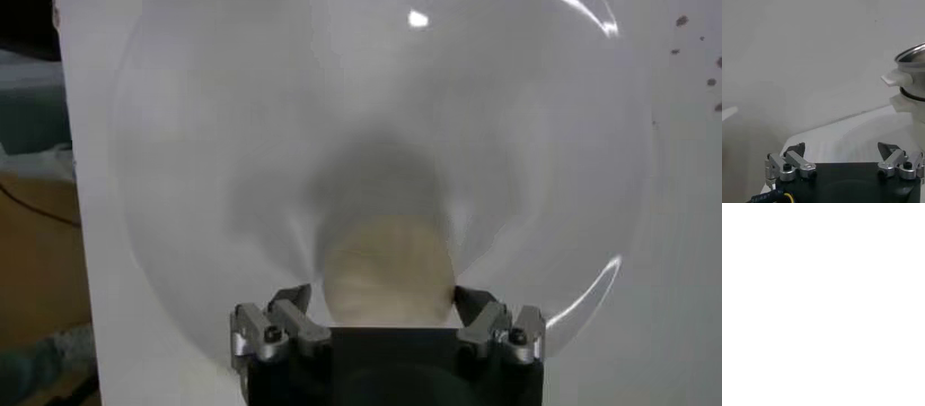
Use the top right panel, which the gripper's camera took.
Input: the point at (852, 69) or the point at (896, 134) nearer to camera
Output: the point at (896, 134)
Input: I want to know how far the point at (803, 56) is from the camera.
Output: 70.1 centimetres
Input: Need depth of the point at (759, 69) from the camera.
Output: 72.7 centimetres
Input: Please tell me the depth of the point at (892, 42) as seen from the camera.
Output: 66.2 centimetres
